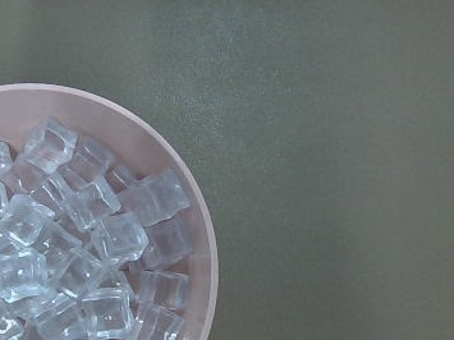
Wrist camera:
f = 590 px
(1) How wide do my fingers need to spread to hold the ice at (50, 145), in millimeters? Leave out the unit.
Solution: 27
